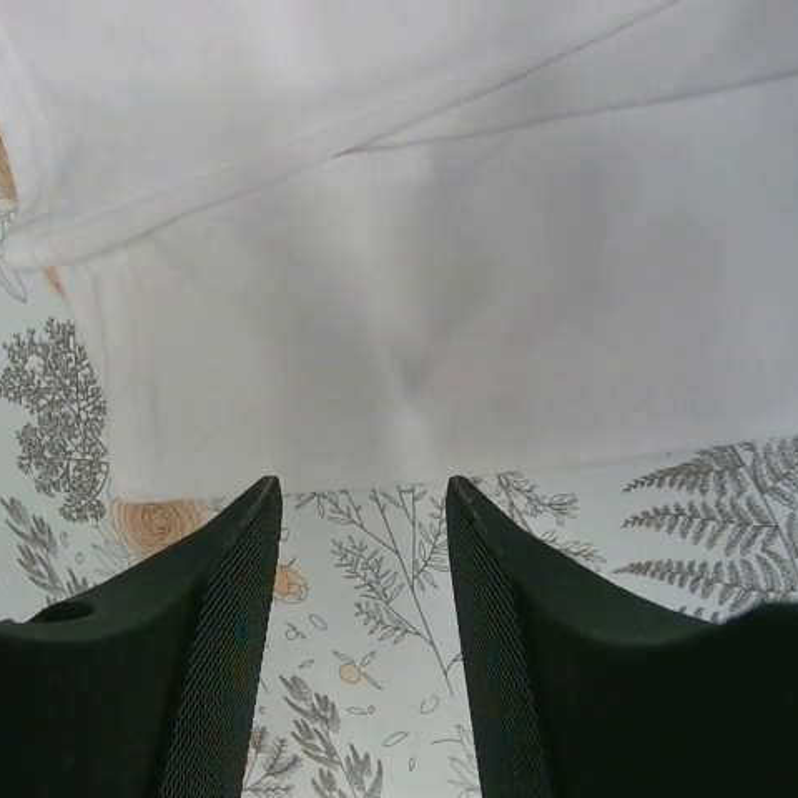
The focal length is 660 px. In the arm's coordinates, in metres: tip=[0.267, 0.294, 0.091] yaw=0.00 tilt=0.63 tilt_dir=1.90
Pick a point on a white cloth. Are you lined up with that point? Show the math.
White cloth: at (650, 266)
Where the gripper would land if it went straight down: (418, 402)
Error right in the picture ≈ 0.068 m
Error up in the picture ≈ 0.046 m
Picture right, in the arm's axes = (cos(yaw), sin(yaw)) = (cos(0.00), sin(0.00)) = (1.000, 0.000)
Picture up, in the arm's axes = (-sin(yaw), cos(yaw)) = (0.000, 1.000)
Move = error right · picture right + error up · picture up = 0.068 · (1.000, 0.000) + 0.046 · (0.000, 1.000) = (0.068, 0.046) m
New position = tip + move = (0.267, 0.294) + (0.068, 0.046) = (0.335, 0.340) m
Length of the move = √(0.068² + 0.046²) = 0.082 m
Lined up (within 0.02 m)? 0.082 ≥ 0.02, so no
